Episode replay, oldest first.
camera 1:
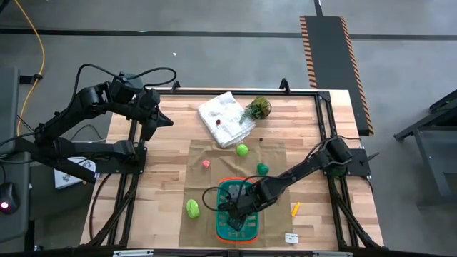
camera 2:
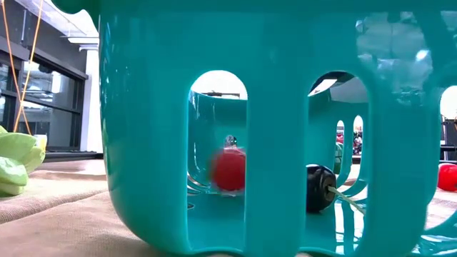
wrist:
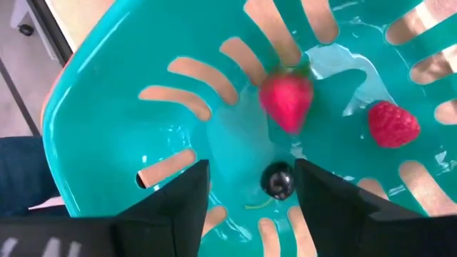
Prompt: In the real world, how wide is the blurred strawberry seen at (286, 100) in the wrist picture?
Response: Somewhere near 3.5cm.

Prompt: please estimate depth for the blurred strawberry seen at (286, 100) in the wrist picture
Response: I'd say 14.8cm.

